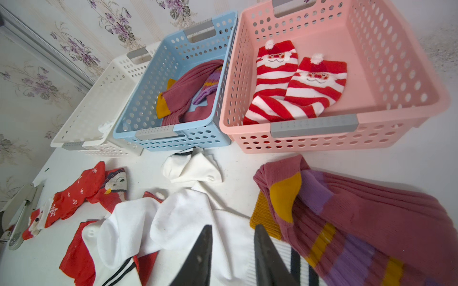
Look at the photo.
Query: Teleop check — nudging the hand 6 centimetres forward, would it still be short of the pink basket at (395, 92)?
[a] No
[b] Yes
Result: [b] Yes
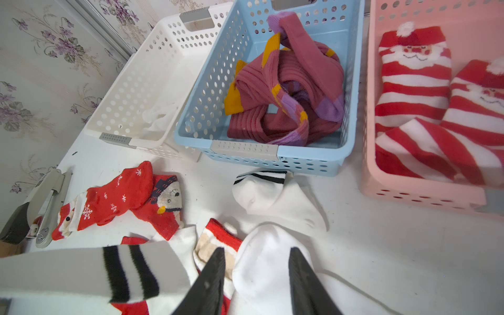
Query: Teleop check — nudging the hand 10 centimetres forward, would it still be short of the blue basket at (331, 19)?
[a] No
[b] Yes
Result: [b] Yes
